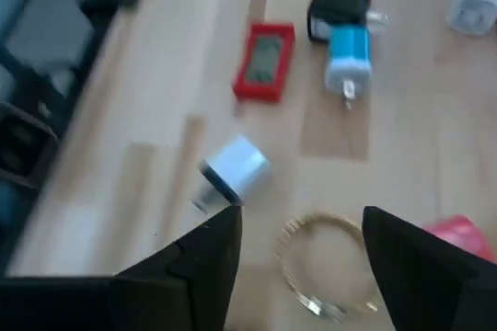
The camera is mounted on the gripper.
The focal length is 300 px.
Q1. Relative to where the hand is now, is the blue plug at pixel (350,53) left or right?
A1. right

Q2. Which one's closer to the fingers, the flat red rectangular case at pixel (267,61) or the white plug at pixel (230,172)?
A2. the white plug

Q3. What is the forward (approach-axis) distance from the jaw tips to the small pink block at pixel (458,235)?
A3. 3.0 cm

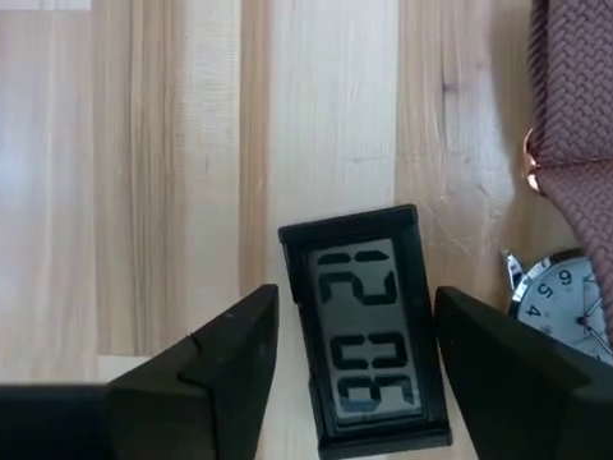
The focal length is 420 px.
Q4. Relative to where the hand is now, is the brown braided strap left or right?
A4. right

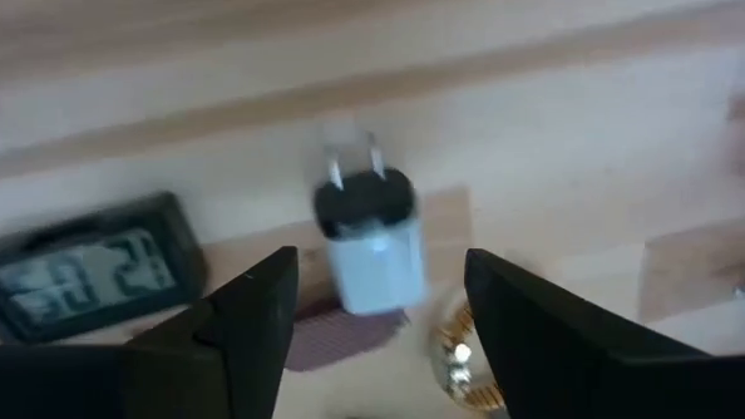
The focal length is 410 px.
Q5. Relative to where the hand is now, is the flat black digital clock left or right?
A5. left

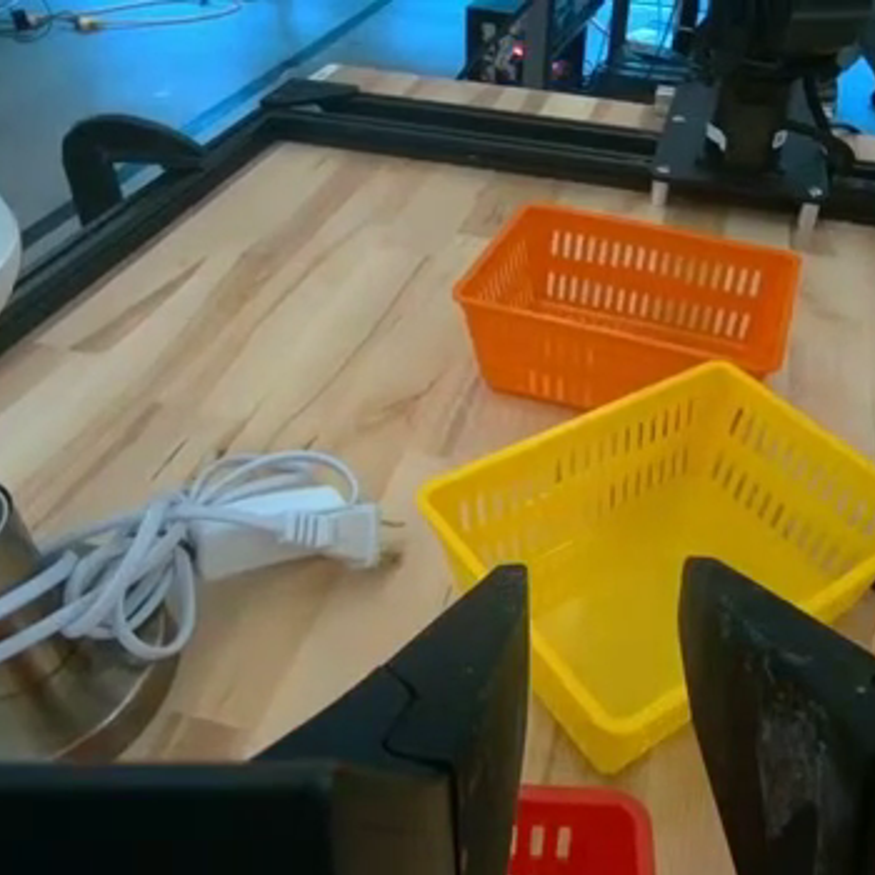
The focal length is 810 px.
Q6. Relative to where the hand is now, is the yellow tray at pixel (671,541) left or right?
A6. right

